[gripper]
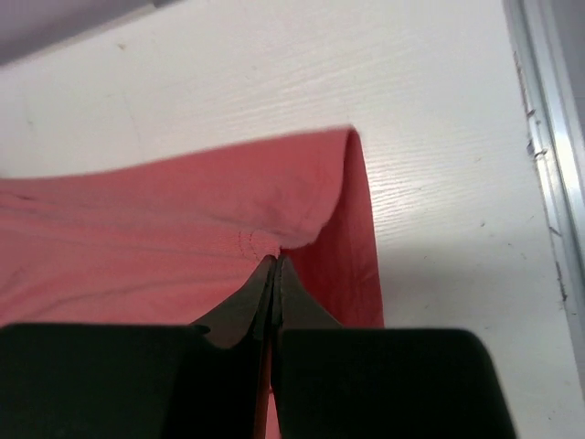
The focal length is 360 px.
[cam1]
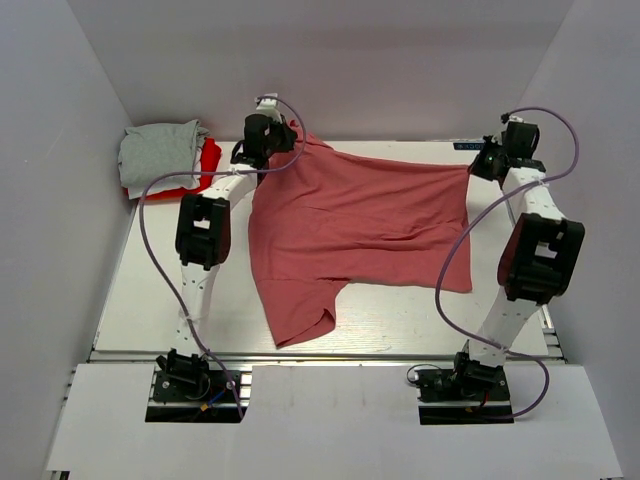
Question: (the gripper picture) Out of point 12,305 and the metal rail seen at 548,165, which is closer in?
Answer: The metal rail seen at 548,165

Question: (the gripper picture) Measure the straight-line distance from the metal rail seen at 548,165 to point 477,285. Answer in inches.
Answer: About 3.8 inches

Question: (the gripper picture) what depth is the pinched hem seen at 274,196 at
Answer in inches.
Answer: About 11.4 inches

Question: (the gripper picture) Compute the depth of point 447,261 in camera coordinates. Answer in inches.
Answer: About 10.3 inches

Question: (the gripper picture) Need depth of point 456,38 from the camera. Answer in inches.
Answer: About 10.3 inches

